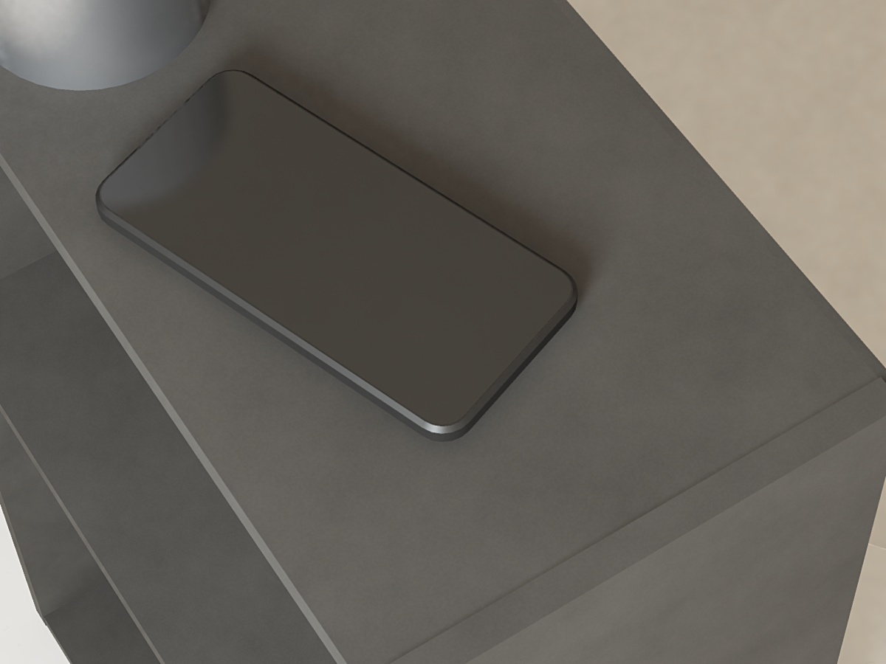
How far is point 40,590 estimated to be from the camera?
1.418 meters

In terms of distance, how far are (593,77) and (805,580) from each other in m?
0.179

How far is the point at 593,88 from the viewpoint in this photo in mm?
837

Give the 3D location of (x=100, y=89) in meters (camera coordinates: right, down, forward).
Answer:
(-0.112, -0.080, 0.841)

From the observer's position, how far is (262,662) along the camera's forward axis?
1076mm

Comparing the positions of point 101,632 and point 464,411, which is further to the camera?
point 101,632

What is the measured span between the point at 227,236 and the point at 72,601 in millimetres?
689

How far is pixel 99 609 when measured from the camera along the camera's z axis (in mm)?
1444

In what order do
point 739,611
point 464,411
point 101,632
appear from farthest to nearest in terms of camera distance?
point 101,632 > point 739,611 > point 464,411

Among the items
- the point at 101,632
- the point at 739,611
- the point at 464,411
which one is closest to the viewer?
the point at 464,411

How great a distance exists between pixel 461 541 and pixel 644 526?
0.054 metres

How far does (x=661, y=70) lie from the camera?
9.289 ft

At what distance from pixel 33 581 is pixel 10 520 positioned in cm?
7.2

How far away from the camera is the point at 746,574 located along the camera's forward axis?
2.631 feet

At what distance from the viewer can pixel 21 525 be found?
1356mm

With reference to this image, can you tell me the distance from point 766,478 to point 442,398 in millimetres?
99

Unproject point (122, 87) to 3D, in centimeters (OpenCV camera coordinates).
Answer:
(-10.5, -8.0, 84.1)

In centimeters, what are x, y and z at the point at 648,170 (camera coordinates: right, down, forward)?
(6.6, -5.2, 81.9)

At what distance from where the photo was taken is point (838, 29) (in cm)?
285.8

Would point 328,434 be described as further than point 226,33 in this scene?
No

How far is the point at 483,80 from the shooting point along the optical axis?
84.0cm

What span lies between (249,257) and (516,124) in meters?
0.101
